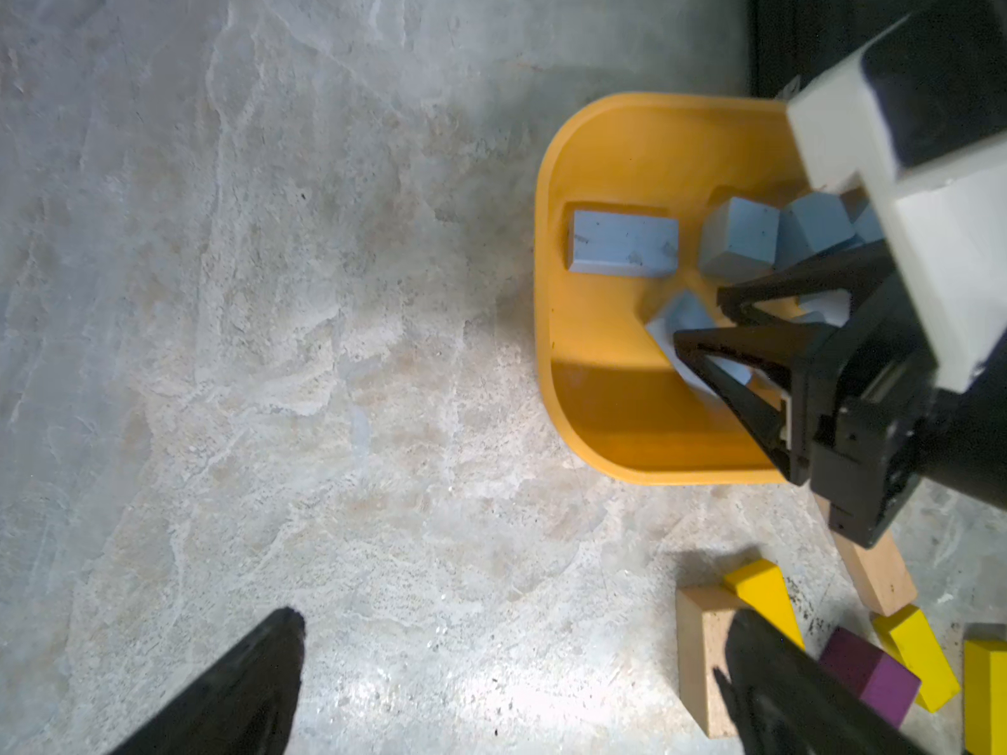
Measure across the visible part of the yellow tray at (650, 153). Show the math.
Physical size ≈ 16.5 cm
Edge pixels: (652, 483), (676, 95)
Apparent size = √((676 − 652)² + (483 − 95)²) = 389 px
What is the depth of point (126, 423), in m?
0.221
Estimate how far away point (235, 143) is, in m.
0.236
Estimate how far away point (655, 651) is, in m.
0.244
